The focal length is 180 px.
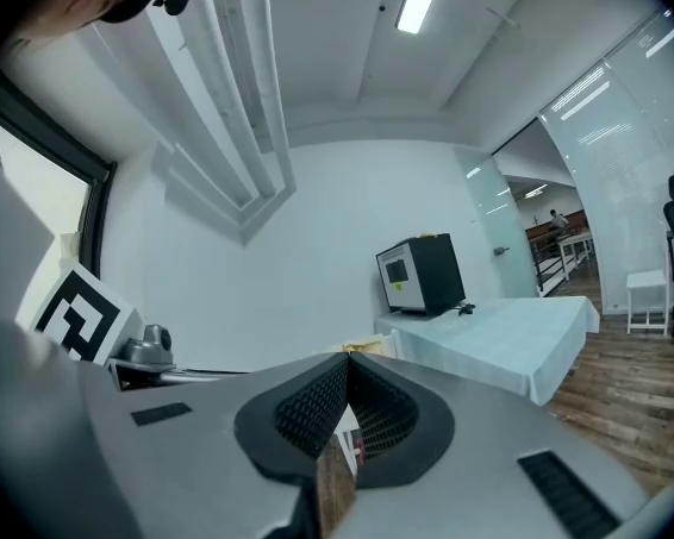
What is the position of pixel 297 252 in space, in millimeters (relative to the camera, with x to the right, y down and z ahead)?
(-332, -138, 1468)

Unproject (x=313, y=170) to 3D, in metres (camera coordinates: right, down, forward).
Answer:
(-0.230, -0.942, 1.575)

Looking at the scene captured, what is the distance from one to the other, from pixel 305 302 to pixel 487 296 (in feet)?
5.96

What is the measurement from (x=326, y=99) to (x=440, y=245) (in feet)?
7.84

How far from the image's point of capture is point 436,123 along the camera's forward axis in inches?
77.57

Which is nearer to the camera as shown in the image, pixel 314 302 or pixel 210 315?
pixel 210 315

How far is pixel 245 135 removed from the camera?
0.86 m

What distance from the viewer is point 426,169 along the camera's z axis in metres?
1.67

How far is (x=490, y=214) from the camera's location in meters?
1.65

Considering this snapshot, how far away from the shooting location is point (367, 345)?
24.76 inches

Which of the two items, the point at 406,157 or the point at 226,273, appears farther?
the point at 406,157

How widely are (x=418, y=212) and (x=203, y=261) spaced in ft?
5.89

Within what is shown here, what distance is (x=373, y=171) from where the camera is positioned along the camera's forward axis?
1614 mm

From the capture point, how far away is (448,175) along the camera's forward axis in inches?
66.28

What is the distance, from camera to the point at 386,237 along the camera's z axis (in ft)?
5.04

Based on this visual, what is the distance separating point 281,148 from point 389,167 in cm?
112.4

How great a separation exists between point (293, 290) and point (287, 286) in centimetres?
6.2

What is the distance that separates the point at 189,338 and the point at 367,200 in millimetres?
1641

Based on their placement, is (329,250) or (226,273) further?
(329,250)

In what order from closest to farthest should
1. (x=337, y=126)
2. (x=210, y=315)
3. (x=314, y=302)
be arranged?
(x=210, y=315), (x=314, y=302), (x=337, y=126)

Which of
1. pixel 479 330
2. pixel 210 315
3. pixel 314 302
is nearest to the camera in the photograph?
pixel 479 330

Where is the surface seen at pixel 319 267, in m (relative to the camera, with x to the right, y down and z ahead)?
(-0.142, -0.019, 1.467)

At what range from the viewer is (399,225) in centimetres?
155.9
